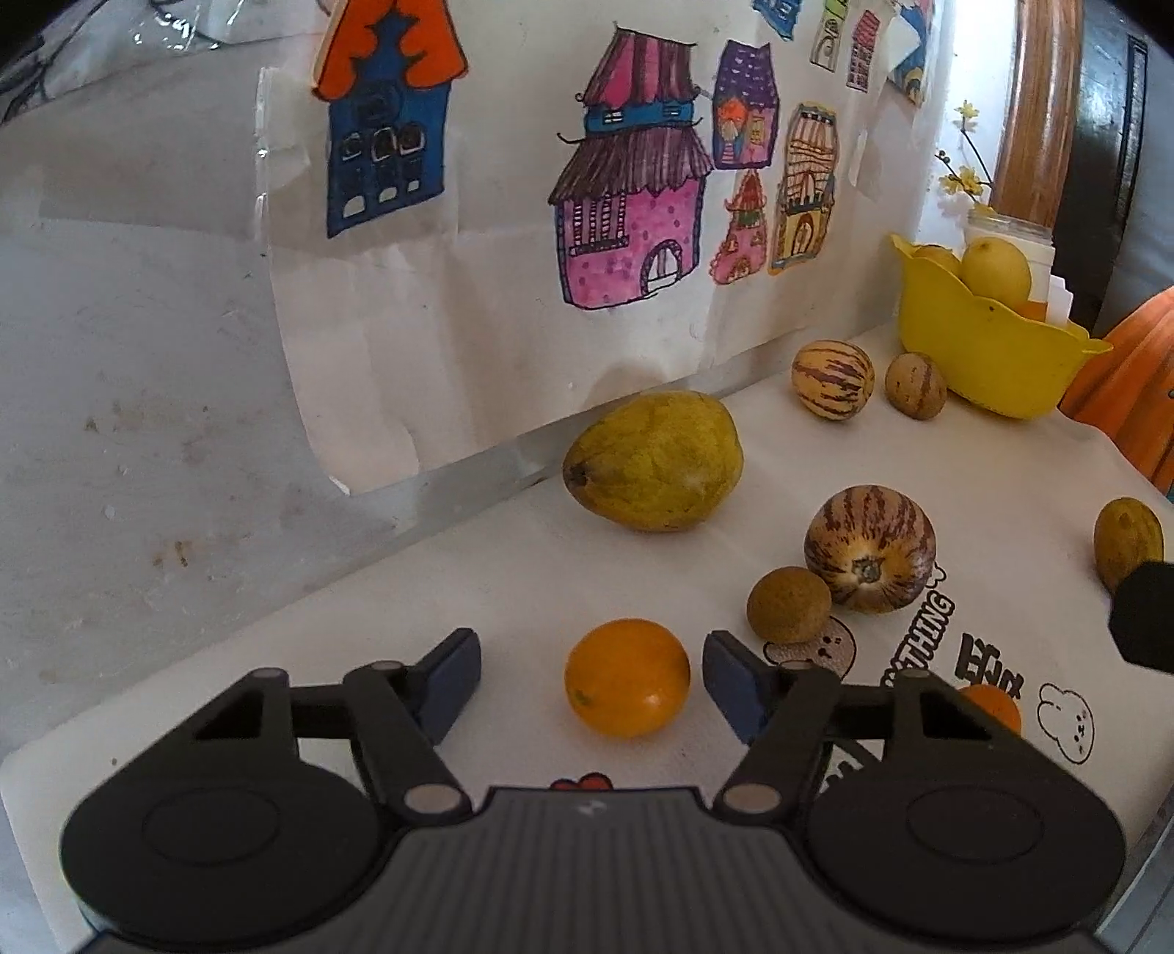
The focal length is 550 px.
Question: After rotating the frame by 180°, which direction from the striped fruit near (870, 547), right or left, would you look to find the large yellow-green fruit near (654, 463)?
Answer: right

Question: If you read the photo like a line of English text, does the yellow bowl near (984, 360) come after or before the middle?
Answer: after

